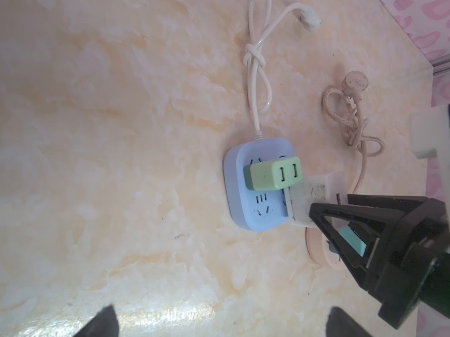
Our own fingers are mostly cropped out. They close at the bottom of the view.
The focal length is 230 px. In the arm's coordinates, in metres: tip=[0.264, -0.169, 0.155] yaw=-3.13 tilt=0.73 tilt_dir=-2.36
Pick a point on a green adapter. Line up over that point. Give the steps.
Green adapter: pixel (277, 174)
Where the gripper would land: (133, 249)
Error right in the picture ≈ 0.112 m
Error up in the picture ≈ 0.067 m
Picture right, in the arm's axes = (cos(yaw), sin(yaw)) = (cos(-3.13), sin(-3.13)) = (-1.000, -0.012)
Picture up, in the arm's axes = (-sin(yaw), cos(yaw)) = (0.012, -1.000)
Move = error right × picture right + error up × picture up = 0.112 × (-1.000, -0.012) + 0.067 × (0.012, -1.000) = (-0.111, -0.068) m
Target = tip + move = (0.264, -0.169) + (-0.111, -0.068) = (0.153, -0.237) m
Length of the move = √((-0.111)² + (-0.068)²) = 0.130 m
Lined up before the move (within 0.02 m)? 0.130 ≥ 0.02, so no
